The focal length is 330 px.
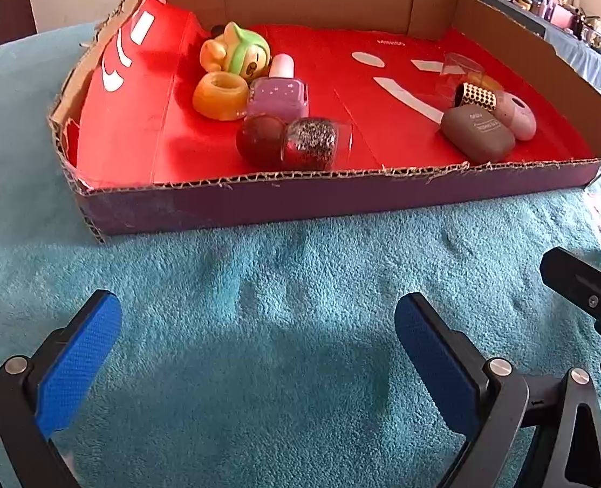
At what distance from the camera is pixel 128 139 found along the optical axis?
5.34 inches

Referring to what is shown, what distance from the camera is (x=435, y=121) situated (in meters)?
0.214

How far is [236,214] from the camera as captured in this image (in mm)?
130

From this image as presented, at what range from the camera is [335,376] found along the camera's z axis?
112 millimetres

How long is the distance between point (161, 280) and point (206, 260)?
20mm

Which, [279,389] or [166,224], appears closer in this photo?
[279,389]

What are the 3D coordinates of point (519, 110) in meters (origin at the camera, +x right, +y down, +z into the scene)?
(0.177, -0.096, 0.205)

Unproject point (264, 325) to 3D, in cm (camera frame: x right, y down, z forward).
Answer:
(-1.3, 3.0, 12.0)

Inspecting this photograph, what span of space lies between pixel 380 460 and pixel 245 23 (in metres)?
0.357

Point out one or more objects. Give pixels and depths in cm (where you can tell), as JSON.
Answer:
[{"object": "glitter jar", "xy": [309, 141], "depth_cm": 14.6}, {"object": "orange ring", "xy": [220, 95]}, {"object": "brown case", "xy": [478, 128], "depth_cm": 18.5}, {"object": "shallow cardboard box", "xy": [345, 192], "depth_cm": 12.5}, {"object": "green-yellow toy", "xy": [237, 52], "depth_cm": 17.9}, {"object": "pink nail polish bottle", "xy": [278, 95], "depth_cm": 17.1}]

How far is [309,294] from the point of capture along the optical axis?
5.13 inches

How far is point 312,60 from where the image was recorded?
0.243 meters

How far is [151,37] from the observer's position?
0.191m

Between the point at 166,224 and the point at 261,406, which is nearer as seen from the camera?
the point at 261,406

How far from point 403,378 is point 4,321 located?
0.162 m

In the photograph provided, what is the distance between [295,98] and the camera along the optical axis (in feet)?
0.561

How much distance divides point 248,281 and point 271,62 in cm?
15.7

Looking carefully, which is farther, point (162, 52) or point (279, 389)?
point (162, 52)
